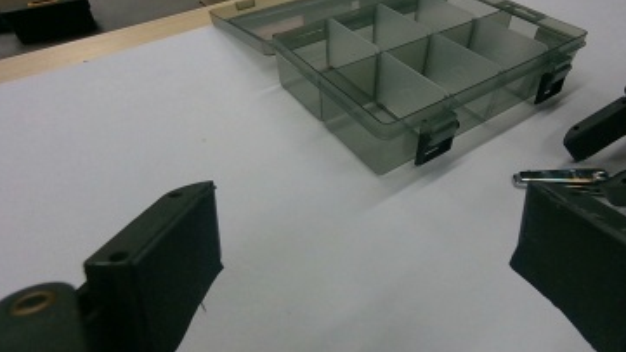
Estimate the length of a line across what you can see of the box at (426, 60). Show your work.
True size ≈ 21.3 cm
Opposite edges: (290, 91), (573, 28)
Size in the image = √((573 - 290)² + (91 - 28)²) = 290 px
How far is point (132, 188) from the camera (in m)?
0.219
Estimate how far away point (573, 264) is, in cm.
7.6
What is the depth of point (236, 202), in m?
0.213
